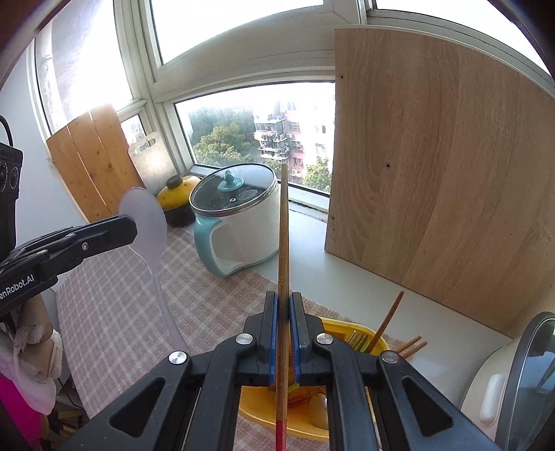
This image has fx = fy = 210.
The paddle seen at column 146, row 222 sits 12.3 cm from the camera.
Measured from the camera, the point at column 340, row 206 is 35.7 cm away.
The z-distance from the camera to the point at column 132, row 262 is 49.0 cm.
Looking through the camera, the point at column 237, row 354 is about 7.0 cm away.
